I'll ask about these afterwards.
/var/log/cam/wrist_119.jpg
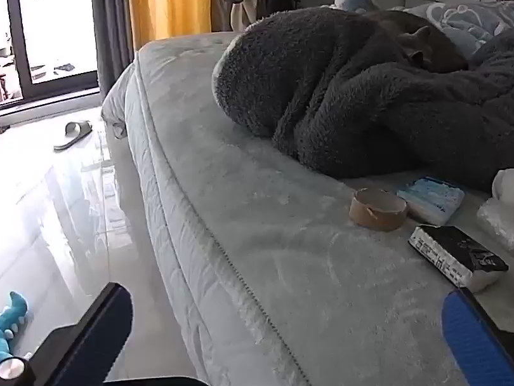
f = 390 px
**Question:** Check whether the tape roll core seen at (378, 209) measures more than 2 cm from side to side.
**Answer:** Yep

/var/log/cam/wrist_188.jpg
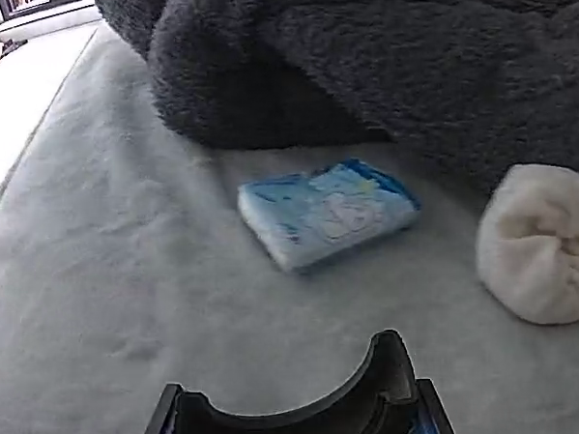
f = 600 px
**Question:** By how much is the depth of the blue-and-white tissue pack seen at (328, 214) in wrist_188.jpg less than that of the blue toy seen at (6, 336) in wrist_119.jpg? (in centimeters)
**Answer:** 38.6 cm

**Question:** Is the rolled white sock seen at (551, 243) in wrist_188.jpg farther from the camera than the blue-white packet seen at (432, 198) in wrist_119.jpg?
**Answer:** Nope

